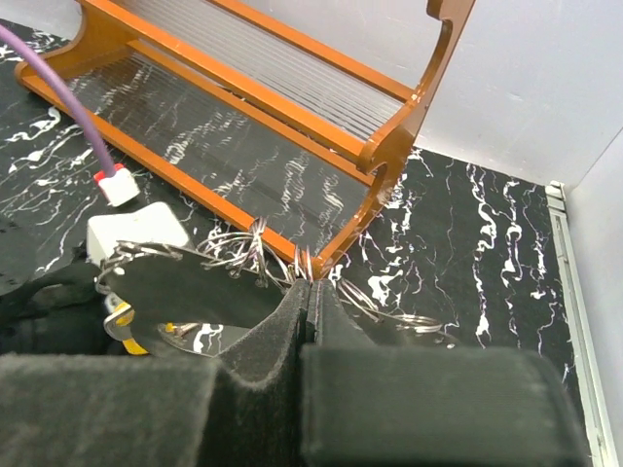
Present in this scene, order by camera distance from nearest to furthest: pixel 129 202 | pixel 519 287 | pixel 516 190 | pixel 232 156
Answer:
pixel 129 202, pixel 519 287, pixel 232 156, pixel 516 190

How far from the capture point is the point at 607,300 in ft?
1.669

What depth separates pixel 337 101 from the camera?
51.3 cm

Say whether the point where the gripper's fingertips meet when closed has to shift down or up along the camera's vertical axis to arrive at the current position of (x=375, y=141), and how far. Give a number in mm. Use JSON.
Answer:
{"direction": "up", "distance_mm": 100}

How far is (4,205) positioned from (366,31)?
49.8cm

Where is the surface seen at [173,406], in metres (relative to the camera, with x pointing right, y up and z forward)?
(-0.010, -0.013, 0.032)

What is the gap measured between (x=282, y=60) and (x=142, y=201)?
0.323m

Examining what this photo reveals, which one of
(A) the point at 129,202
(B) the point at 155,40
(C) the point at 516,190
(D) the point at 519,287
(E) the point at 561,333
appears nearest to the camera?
(A) the point at 129,202

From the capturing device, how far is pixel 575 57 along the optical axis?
0.541 m

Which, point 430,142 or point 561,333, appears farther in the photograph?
point 430,142

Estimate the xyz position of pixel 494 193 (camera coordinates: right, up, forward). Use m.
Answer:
(0.280, 0.062, 0.632)

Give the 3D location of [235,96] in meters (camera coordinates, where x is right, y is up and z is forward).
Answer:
(-0.113, 0.204, 0.639)

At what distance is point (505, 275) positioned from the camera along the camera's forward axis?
0.527 meters

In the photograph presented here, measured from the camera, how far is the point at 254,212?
521 millimetres

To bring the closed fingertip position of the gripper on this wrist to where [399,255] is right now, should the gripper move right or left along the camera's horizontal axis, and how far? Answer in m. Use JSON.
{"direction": "right", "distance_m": 0.110}

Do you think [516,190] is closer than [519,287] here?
No

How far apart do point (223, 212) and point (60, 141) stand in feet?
0.799

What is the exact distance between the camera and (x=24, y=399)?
3.2cm

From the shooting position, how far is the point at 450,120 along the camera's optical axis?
649 millimetres

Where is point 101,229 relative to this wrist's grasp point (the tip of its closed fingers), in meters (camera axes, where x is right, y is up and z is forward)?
(-0.124, 0.022, 0.107)

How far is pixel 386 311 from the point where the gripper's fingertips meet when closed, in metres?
0.332

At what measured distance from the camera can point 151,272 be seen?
0.155 metres

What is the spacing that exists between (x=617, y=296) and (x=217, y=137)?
1.837ft

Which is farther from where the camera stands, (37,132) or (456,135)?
(456,135)

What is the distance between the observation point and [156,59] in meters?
0.674

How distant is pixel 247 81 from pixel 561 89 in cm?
44.4

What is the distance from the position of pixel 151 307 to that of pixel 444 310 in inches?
15.15
